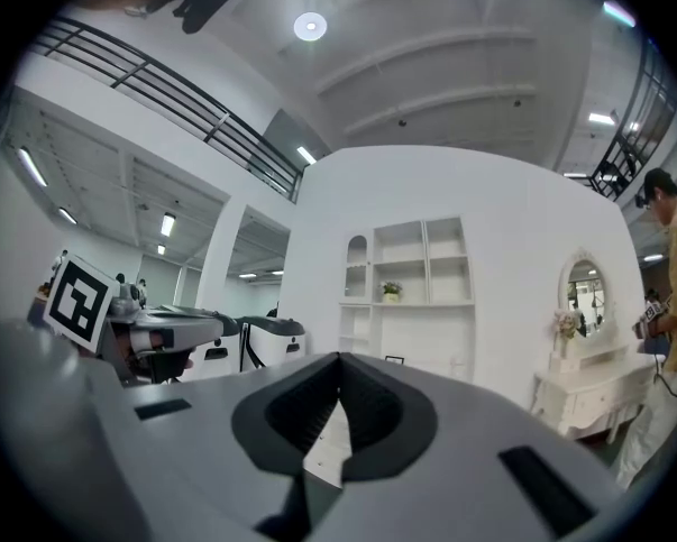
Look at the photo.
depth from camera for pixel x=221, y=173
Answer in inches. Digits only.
63.3
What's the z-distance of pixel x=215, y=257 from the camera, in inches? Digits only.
60.7
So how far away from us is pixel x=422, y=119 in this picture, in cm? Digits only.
325.9
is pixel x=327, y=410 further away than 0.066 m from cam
Yes
